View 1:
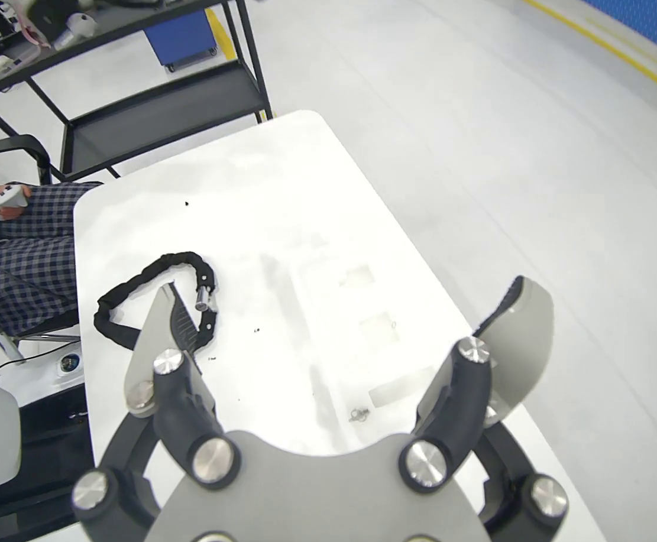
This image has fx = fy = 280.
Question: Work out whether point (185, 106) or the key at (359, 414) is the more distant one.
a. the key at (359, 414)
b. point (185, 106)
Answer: b. point (185, 106)

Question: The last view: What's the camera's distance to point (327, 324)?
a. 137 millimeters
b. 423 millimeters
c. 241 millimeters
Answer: b. 423 millimeters

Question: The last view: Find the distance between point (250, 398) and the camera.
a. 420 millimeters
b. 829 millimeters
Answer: a. 420 millimeters

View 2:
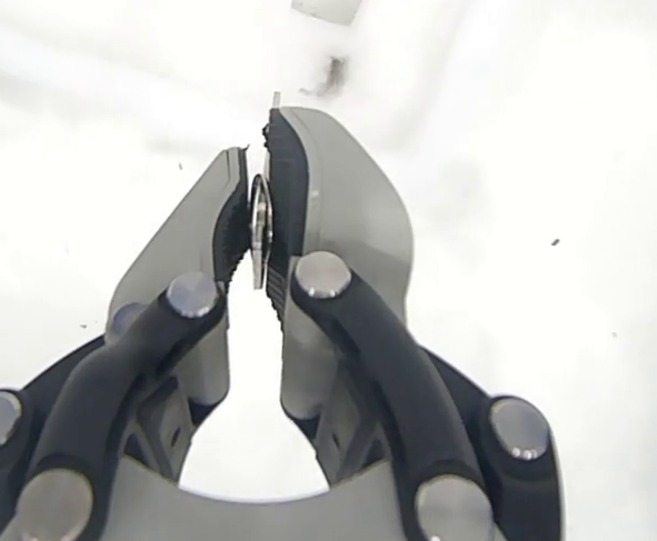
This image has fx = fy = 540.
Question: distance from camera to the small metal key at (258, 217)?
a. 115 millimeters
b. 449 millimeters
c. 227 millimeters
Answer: a. 115 millimeters

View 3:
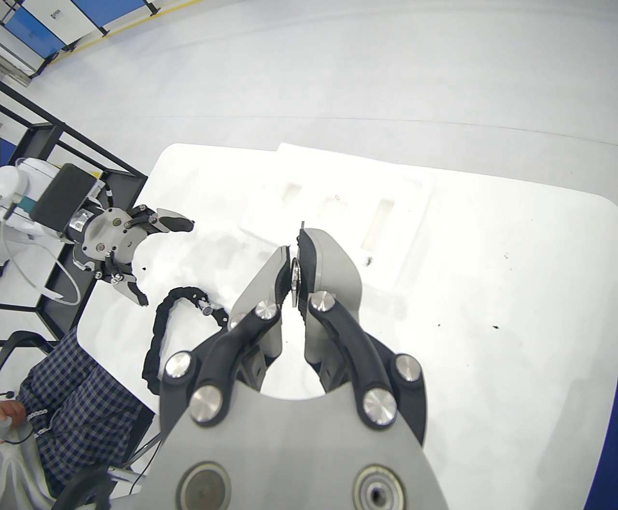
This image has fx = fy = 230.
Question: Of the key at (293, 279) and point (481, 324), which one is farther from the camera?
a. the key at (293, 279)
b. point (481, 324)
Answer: b. point (481, 324)

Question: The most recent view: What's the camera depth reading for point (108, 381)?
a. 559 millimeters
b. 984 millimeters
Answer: a. 559 millimeters

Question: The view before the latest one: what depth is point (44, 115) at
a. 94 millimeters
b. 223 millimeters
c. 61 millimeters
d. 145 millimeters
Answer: b. 223 millimeters

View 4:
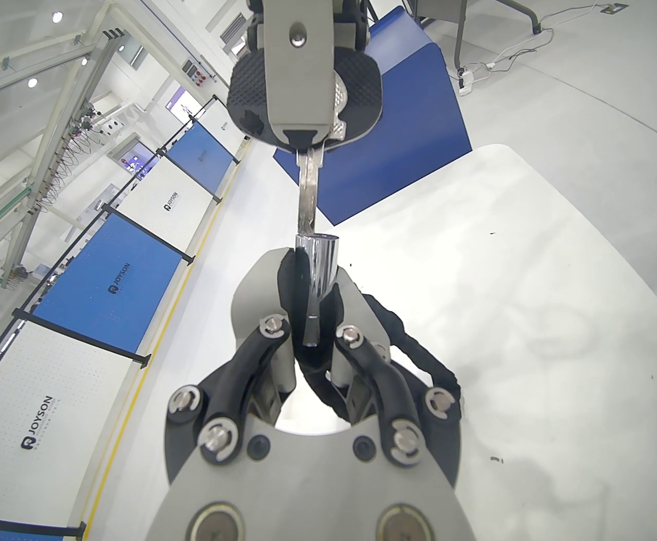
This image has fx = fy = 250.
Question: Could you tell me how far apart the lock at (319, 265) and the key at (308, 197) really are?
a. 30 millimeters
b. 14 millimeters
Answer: a. 30 millimeters

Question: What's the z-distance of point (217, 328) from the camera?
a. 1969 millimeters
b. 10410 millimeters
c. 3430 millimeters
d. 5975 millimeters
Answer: a. 1969 millimeters

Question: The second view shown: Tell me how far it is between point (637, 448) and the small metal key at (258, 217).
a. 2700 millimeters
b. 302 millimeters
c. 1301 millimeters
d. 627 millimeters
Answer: b. 302 millimeters

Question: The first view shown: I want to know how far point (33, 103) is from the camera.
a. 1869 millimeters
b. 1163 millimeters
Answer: a. 1869 millimeters

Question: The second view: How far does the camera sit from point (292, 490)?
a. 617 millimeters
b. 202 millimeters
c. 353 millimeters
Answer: c. 353 millimeters

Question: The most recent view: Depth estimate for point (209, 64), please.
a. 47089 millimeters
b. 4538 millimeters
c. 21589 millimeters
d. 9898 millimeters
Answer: b. 4538 millimeters

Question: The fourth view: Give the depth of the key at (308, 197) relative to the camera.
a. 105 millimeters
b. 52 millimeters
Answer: a. 105 millimeters

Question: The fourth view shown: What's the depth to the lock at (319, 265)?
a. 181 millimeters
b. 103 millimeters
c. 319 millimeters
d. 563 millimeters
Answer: b. 103 millimeters

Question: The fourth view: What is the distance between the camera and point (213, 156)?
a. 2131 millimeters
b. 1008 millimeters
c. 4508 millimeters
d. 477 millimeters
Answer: c. 4508 millimeters

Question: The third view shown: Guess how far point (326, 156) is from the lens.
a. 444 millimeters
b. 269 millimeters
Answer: a. 444 millimeters

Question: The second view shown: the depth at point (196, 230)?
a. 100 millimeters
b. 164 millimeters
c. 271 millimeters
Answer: a. 100 millimeters

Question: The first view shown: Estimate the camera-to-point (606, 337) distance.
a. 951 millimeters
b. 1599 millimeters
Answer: a. 951 millimeters

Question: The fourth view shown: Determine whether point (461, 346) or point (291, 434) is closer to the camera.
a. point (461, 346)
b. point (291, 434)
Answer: b. point (291, 434)

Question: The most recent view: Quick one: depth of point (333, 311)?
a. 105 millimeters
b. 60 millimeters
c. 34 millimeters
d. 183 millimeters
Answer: a. 105 millimeters

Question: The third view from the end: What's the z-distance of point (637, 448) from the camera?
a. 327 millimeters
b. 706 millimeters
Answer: a. 327 millimeters

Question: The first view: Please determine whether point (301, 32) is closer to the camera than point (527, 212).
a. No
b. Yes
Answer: a. No

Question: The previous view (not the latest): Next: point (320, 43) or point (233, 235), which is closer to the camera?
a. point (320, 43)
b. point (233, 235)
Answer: b. point (233, 235)

